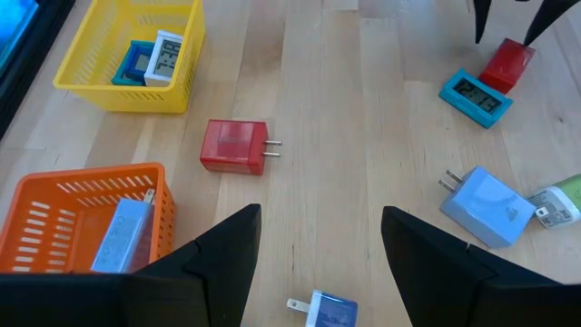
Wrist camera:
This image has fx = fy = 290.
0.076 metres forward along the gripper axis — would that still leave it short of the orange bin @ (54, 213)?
yes
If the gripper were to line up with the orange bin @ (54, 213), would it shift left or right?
left
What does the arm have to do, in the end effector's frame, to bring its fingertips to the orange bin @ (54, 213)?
0.212 metres to the left, 0.066 metres down, 0.120 metres forward
